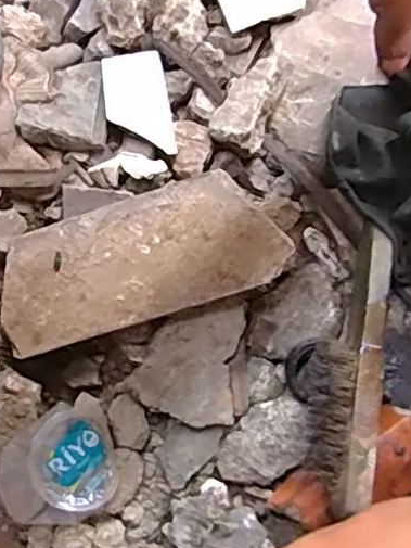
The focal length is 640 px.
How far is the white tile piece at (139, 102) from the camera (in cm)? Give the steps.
Endpoints: (154, 50), (168, 156)
True span ≈ 8.9 cm
Span in the image = √((168 − 154)² + (156 − 50)²) = 107 px
Distance = focal length × true span ÷ span in the image = 640 × 8.9 ÷ 107 = 53.2 cm
